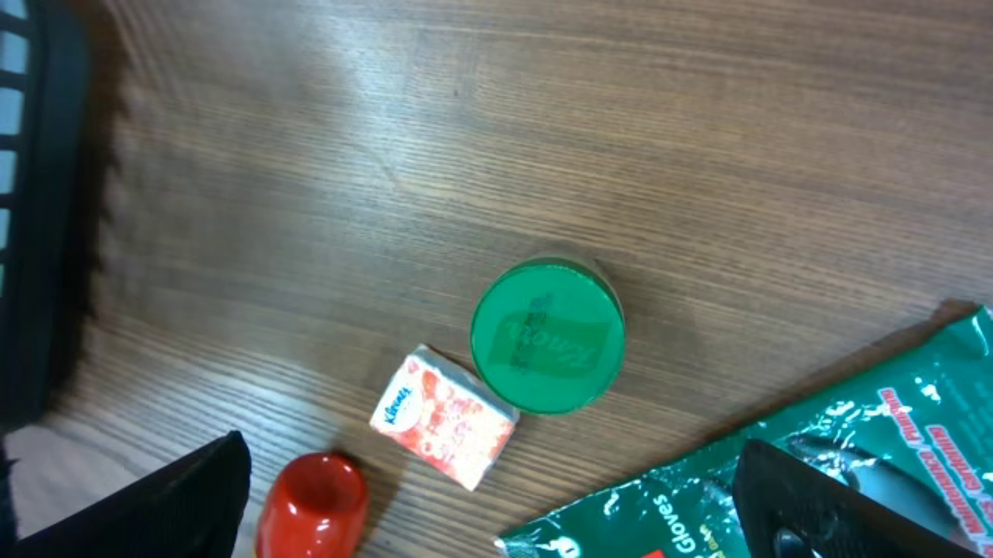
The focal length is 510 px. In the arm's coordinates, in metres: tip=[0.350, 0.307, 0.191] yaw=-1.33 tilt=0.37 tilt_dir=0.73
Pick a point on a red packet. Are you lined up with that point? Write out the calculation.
Red packet: pixel (442, 416)
Spot straight below the gripper: (544, 330)
Gap right in the picture: about -0.061 m
Gap up in the picture: about -0.065 m
Picture right, in the arm's axes = (cos(yaw), sin(yaw)) = (cos(-1.33), sin(-1.33)) = (0.238, -0.971)
Picture up, in the arm's axes = (-sin(yaw), cos(yaw)) = (0.971, 0.238)
Move = gap right * picture right + gap up * picture up = -0.061 * (0.238, -0.971) + (-0.065) * (0.971, 0.238) = (-0.078, 0.044) m
Target = tip + move = (0.350, 0.307) + (-0.078, 0.044) = (0.272, 0.351) m
Length of the move = sqrt((-0.078)^2 + 0.044^2) = 0.090 m
Lined up (within 0.02 m)? 0.090 >= 0.02, so no
